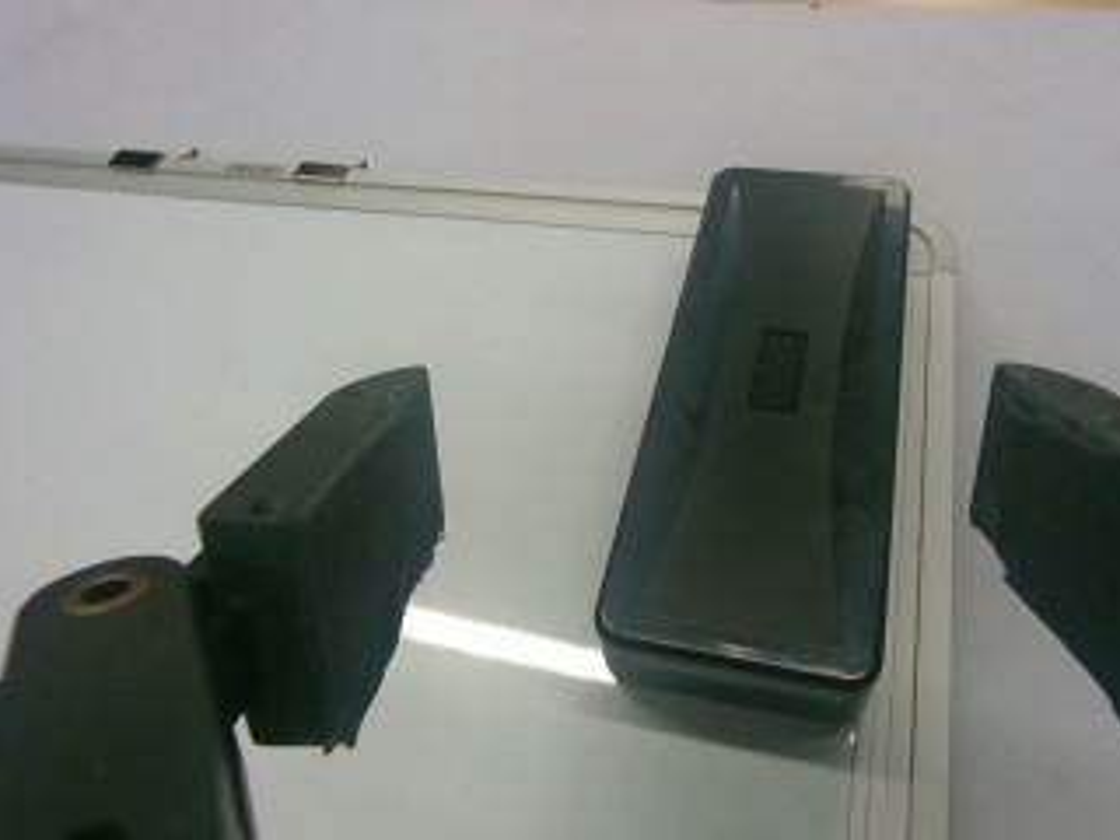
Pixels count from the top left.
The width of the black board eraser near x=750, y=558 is 4.9 centimetres.
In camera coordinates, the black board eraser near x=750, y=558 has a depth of 13.8 centimetres.
